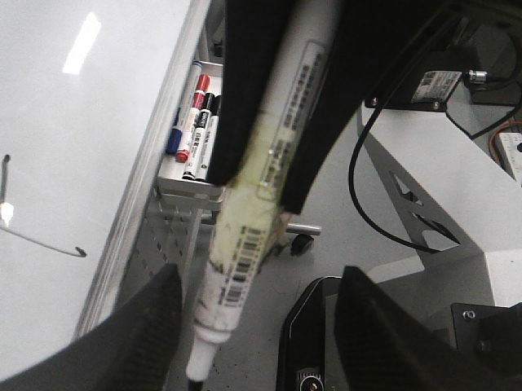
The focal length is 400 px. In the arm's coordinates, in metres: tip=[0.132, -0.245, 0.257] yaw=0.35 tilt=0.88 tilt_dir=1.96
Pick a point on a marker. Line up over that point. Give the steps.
Marker: at (244, 243)
Where the gripper would land: (260, 293)
Offset right in the picture ≈ -0.004 m
Offset up in the picture ≈ 0.007 m
Picture right, in the arm's axes = (cos(yaw), sin(yaw)) = (cos(0.35), sin(0.35)) = (0.939, 0.343)
Picture up, in the arm's axes = (-sin(yaw), cos(yaw)) = (-0.343, 0.939)
Move = offset right × picture right + offset up × picture up = -0.004 × (0.939, 0.343) + 0.007 × (-0.343, 0.939) = (-0.006, 0.005) m
Goal = tip + move = (0.132, -0.245) + (-0.006, 0.005) = (0.126, -0.240) m
Distance to move = √((-0.006)² + 0.005²) = 0.008 m
Lined up already (within 0.02 m)? 0.008 < 0.02, so yes
